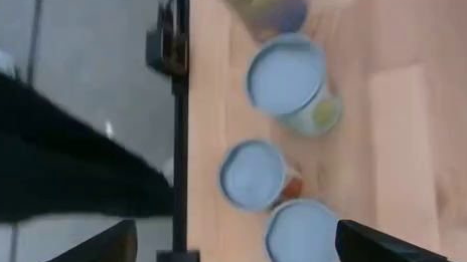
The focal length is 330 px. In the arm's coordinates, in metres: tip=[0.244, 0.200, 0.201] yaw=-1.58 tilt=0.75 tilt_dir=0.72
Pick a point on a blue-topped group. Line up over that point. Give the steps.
Blue-topped group: pixel (303, 239)
Spot straight below the gripper: (346, 233)
Error right in the image ≈ -0.022 m
Error up in the image ≈ -0.005 m
Image right, in the arm's axes = (cos(yaw), sin(yaw)) = (cos(-1.58), sin(-1.58)) = (-0.009, -1.000)
Image up, in the arm's axes = (-sin(yaw), cos(yaw)) = (1.000, -0.009)
Move = error right × image right + error up × image up = -0.022 × (-0.009, -1.000) + (-0.005) × (1.000, -0.009) = (-0.005, 0.022) m
New position = tip + move = (0.244, 0.200) + (-0.005, 0.022) = (0.239, 0.222) m
Length of the move = √((-0.005)² + 0.022²) = 0.023 m
Lined up to begin with (within 0.02 m)? 0.023 ≥ 0.02, so no
